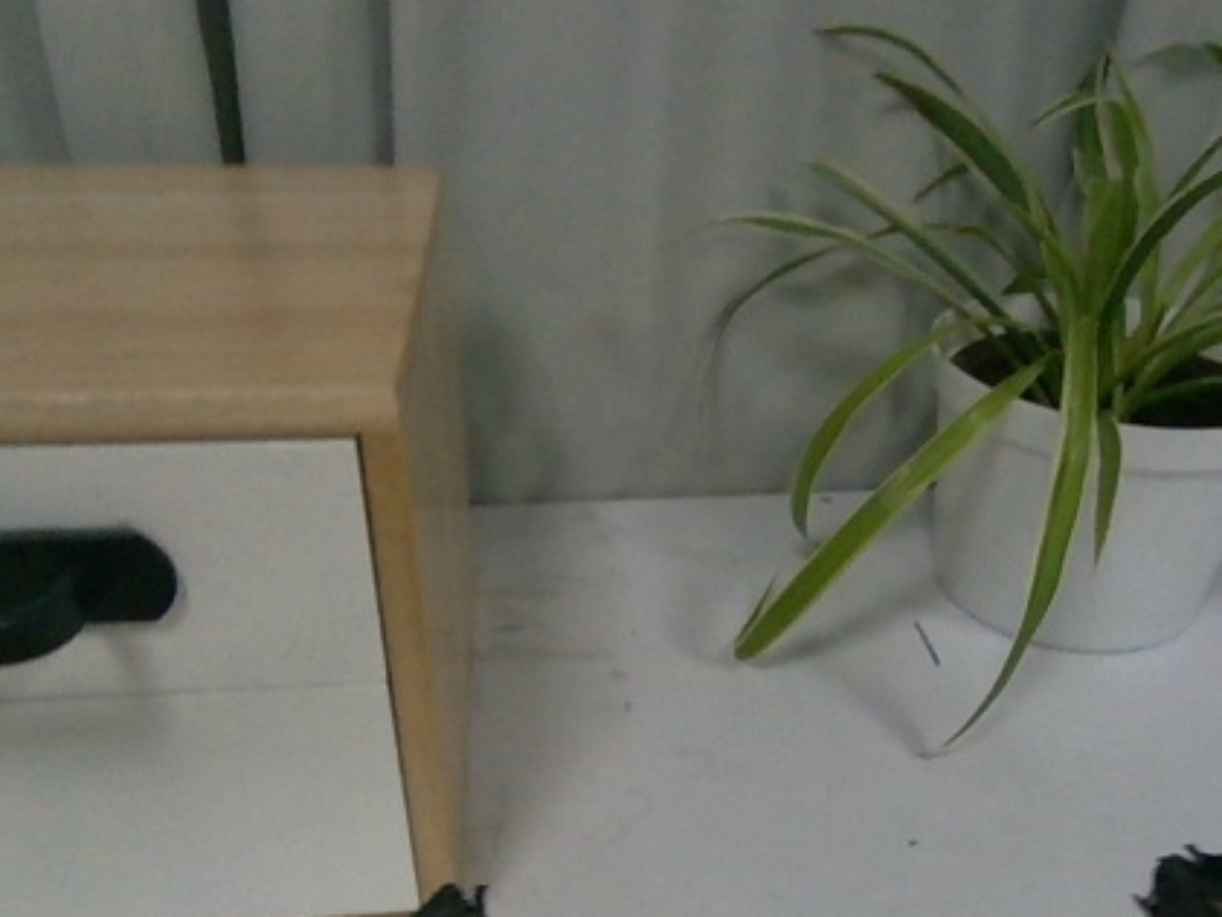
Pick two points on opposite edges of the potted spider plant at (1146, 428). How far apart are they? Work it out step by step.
Real size ~ 29.3 cm
Edge pixels: (1137, 645), (1162, 50)
Size in pixels = sqrt((1162 - 1137)**2 + (645 - 50)**2) = 596 px
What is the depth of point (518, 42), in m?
0.529
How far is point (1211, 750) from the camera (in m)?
0.523
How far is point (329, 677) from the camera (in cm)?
33.9
